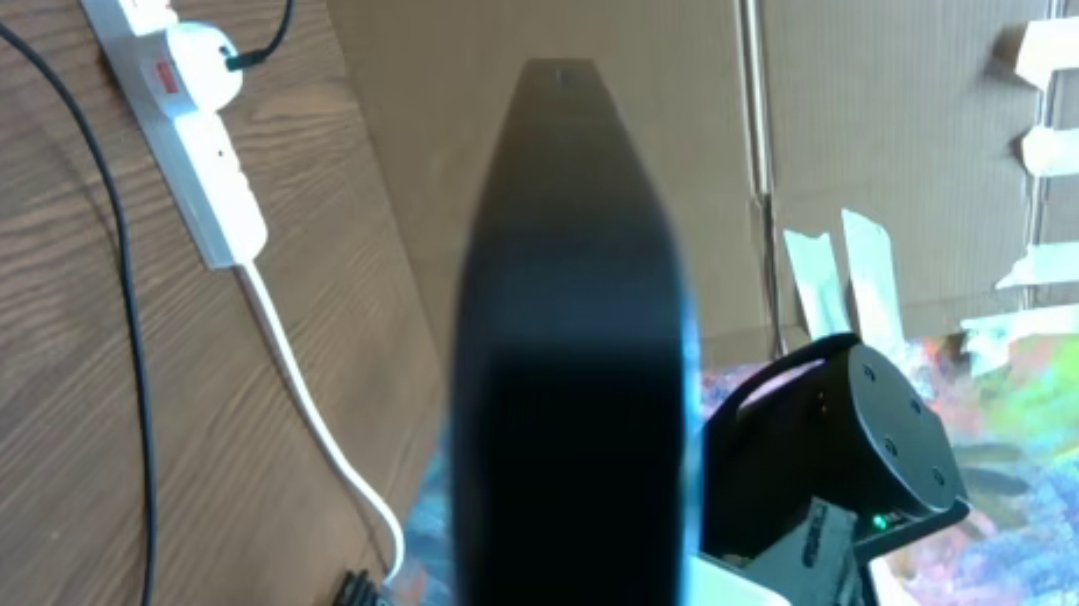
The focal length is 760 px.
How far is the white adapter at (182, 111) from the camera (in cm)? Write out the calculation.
Actual span ≈ 6.5 cm
Edge pixels: (143, 130), (238, 85)
Span in pixels = √((238 - 143)² + (130 - 85)²) = 105 px
Depth = focal length · actual span / span in pixels = 760 · 6.5 / 105 = 47.0 cm
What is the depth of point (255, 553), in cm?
53.3
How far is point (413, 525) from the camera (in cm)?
82.5
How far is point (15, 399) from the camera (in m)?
0.36
